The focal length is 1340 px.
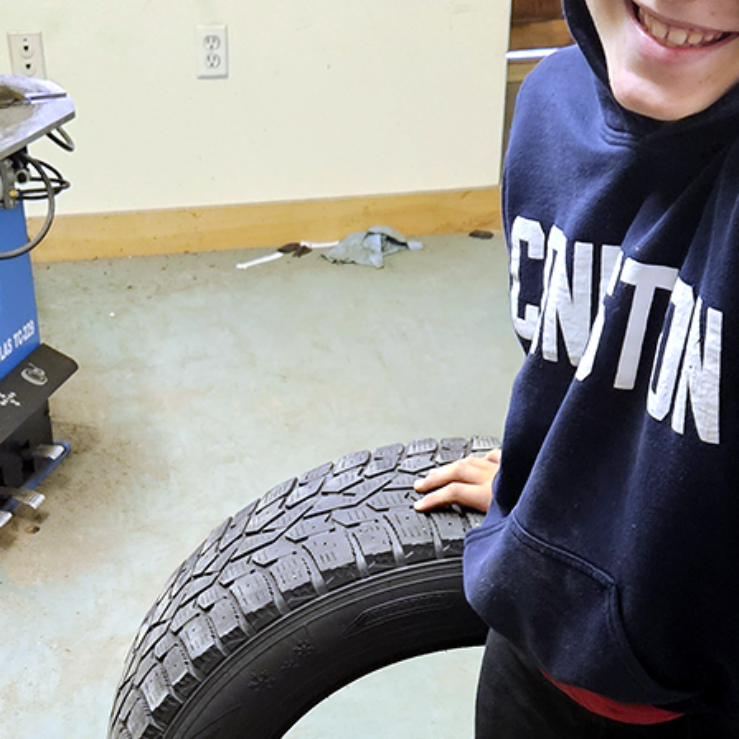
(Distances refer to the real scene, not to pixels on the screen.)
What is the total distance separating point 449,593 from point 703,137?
54 centimetres

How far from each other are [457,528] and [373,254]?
2.03 metres

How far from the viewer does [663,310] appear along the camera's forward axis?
0.84 meters

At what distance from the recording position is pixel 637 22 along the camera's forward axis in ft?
2.61

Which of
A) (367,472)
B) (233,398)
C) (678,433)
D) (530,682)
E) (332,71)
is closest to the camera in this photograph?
(678,433)

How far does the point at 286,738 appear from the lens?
1842 mm

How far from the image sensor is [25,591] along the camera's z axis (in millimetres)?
2088

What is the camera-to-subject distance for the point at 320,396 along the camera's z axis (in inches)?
104

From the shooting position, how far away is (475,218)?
3407 mm

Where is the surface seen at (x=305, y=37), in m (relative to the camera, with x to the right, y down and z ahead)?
(-0.15, -0.77, 3.11)

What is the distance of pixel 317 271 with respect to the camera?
3.18 metres

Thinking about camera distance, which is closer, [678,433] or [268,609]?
[678,433]

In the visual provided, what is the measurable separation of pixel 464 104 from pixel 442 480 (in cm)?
213

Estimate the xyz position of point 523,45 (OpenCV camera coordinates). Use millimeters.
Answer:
(529, -1113, 4645)

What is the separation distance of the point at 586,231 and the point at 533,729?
1.44 ft

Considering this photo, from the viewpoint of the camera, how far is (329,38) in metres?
3.12

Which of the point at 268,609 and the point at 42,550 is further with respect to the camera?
the point at 42,550

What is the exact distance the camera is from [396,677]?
1947mm

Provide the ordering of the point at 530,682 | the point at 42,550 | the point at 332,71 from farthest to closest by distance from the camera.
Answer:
1. the point at 332,71
2. the point at 42,550
3. the point at 530,682

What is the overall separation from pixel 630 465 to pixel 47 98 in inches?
62.6

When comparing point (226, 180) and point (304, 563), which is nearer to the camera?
point (304, 563)

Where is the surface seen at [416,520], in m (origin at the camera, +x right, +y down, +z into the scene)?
(0.04, 0.14, 1.24)

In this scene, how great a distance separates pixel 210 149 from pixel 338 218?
14.4 inches
